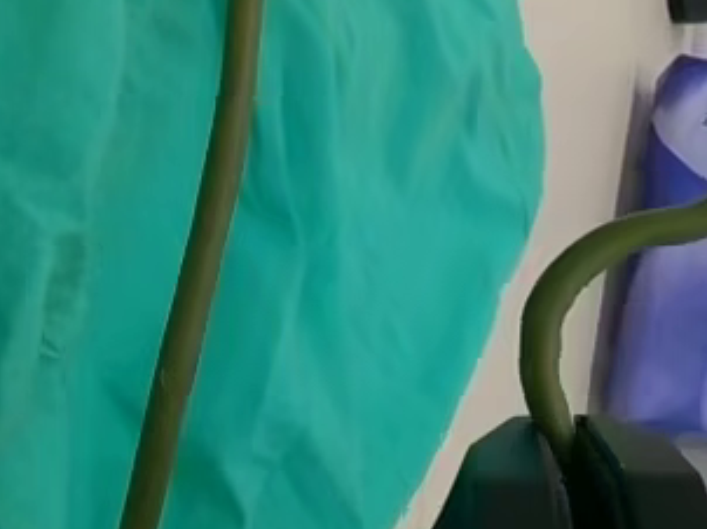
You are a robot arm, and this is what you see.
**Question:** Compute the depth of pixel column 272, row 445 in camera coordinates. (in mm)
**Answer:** Looking through the camera, pixel column 272, row 445 is about 232mm away.

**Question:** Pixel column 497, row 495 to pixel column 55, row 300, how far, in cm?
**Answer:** Measured point to point, pixel column 497, row 495 and pixel column 55, row 300 are 10.6cm apart.

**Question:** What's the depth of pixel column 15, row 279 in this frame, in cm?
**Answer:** From the lens, pixel column 15, row 279 is about 15.1cm away.

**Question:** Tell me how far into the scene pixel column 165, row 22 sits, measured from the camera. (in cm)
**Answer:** From where the picture was taken, pixel column 165, row 22 is about 19.1cm away.

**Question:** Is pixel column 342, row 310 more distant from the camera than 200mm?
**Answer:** Yep

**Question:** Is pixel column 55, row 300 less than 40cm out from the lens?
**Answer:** Yep

